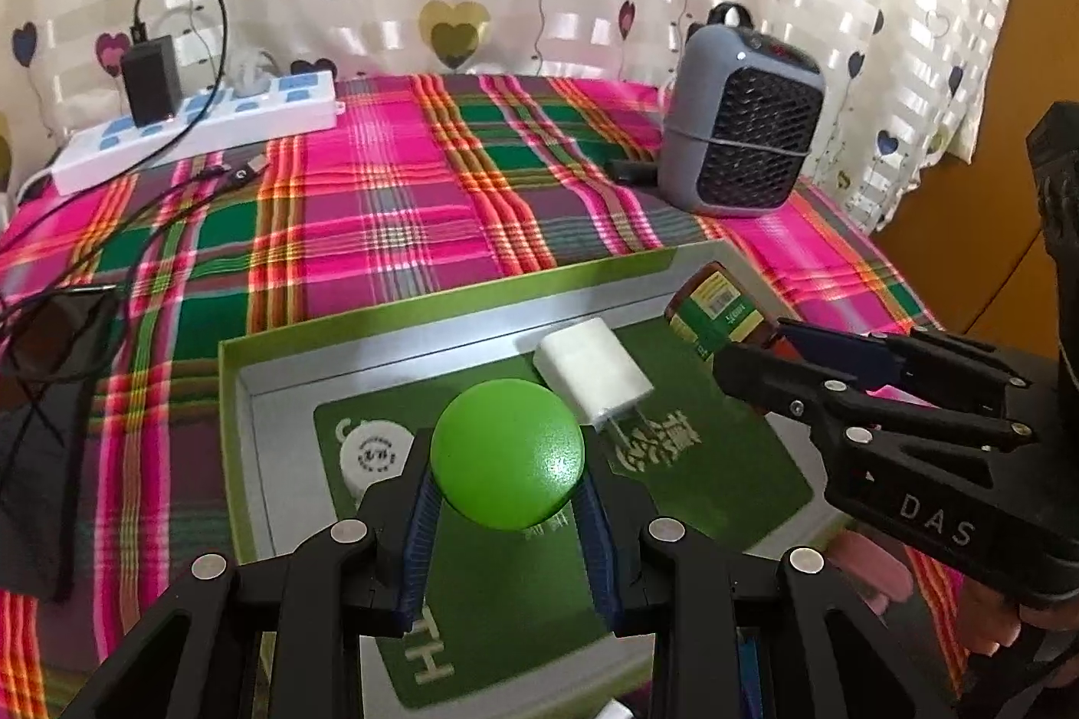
Would the white power strip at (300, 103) have to shift right in the image to move horizontally toward the round green cap at (508, 442)?

yes

If someone said the round green cap at (508, 442) is to the right of the white power strip in this photo, would they be wrong?

no

In a coordinate system for this image where y increases upward, would the round green cap at (508, 442) get a higher y value than the white power strip?

no

If the photo is trimmed a little at a time from the bottom, which of the white power strip or the round green cap at (508, 442) gets cut off first?

the round green cap

A time-of-flight sensor at the camera times light round trips. Which gives the longer round trip: the white power strip or the round green cap at (508, 442)?

the white power strip

